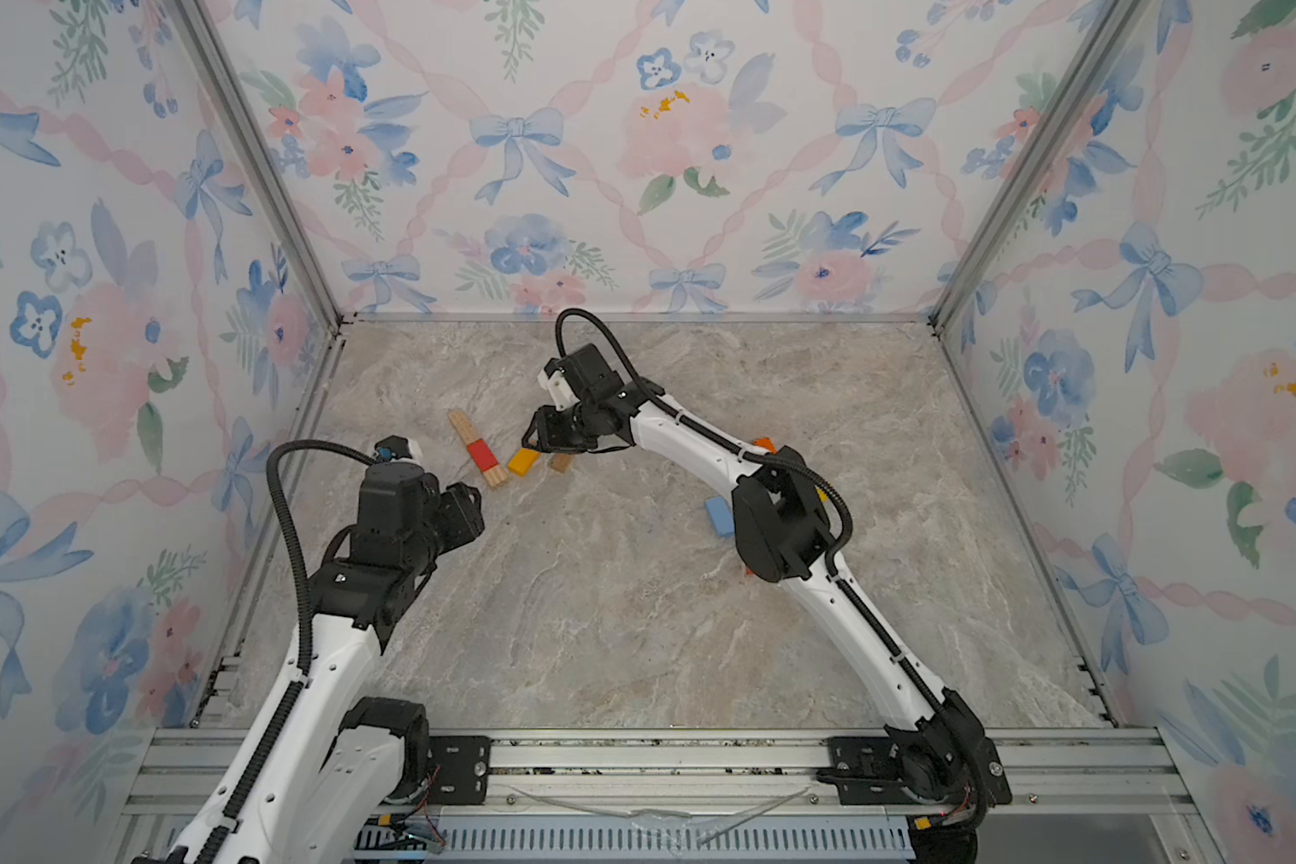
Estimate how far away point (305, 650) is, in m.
0.502
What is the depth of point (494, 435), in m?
1.061
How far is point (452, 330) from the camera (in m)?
1.217
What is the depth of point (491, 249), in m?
1.150
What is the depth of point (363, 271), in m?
1.184
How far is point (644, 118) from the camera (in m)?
0.971
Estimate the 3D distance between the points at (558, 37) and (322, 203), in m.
0.487
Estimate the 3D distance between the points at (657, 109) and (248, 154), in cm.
61.8
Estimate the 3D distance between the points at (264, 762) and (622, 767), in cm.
46.7
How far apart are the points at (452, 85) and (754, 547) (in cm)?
76.2
